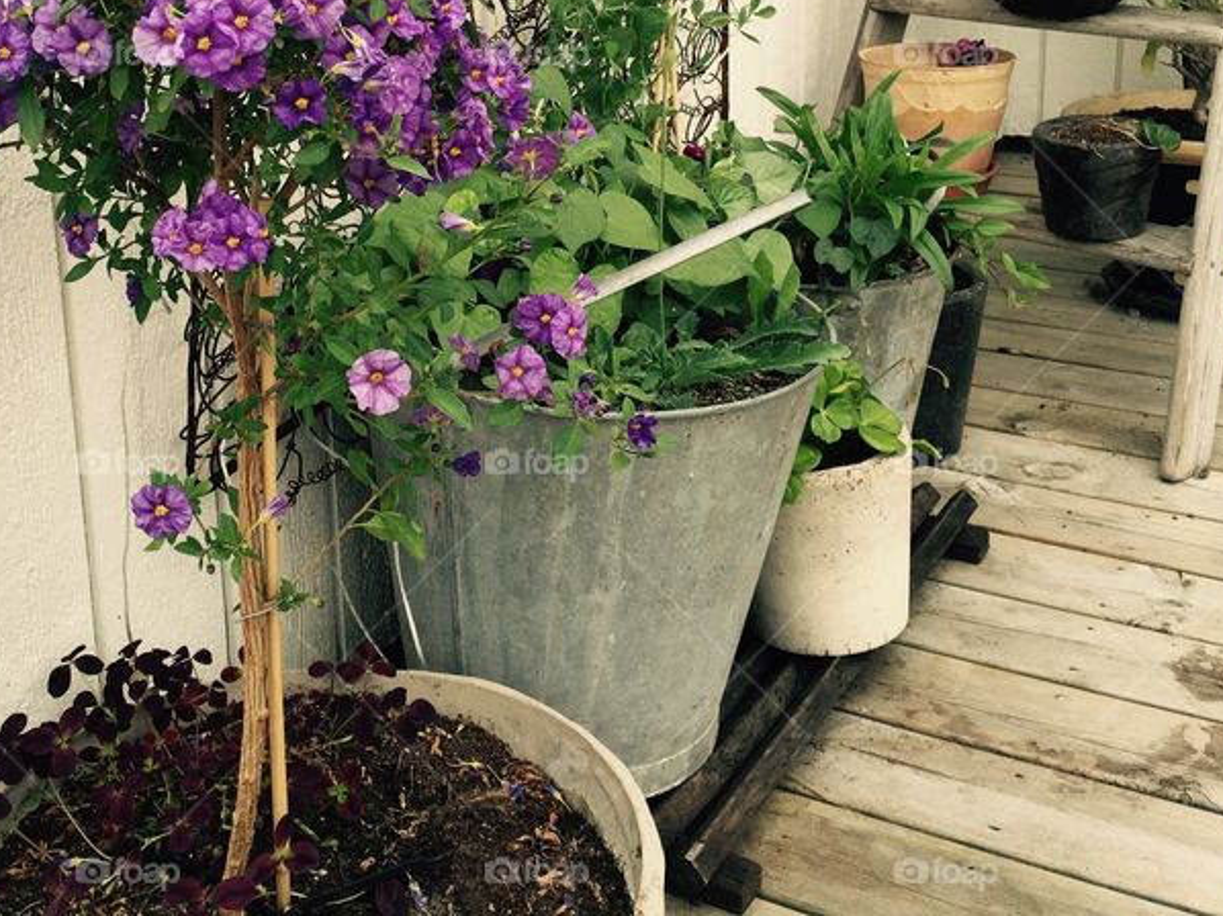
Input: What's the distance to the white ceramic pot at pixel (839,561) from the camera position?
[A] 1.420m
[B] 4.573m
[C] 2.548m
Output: [C] 2.548m
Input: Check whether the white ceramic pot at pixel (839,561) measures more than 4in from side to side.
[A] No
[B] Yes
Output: [B] Yes
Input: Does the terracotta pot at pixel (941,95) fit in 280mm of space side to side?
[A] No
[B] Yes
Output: [B] Yes
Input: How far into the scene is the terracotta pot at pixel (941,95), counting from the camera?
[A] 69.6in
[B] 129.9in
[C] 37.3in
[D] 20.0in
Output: [B] 129.9in
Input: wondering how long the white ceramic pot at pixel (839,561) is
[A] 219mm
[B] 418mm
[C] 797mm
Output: [A] 219mm
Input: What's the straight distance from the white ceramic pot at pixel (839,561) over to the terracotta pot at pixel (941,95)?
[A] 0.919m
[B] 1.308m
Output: [A] 0.919m
